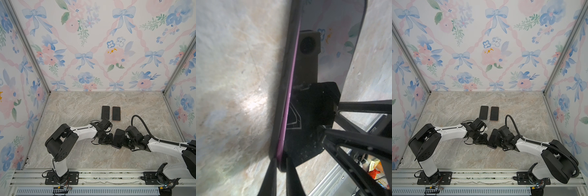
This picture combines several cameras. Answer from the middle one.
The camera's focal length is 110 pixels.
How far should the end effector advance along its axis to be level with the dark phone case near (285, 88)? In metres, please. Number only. 0.017
